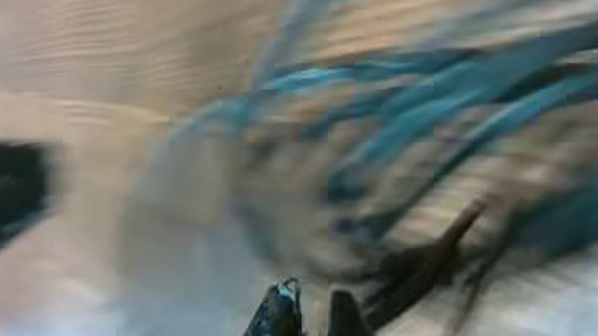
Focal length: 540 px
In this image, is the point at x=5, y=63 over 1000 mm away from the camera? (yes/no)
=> No.
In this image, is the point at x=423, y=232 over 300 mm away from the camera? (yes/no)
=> No.
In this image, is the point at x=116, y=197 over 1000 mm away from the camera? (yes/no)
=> No.
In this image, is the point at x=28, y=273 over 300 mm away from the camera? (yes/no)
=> Yes.
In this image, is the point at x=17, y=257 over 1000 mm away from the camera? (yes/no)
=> No.
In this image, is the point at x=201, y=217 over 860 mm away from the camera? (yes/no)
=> No.
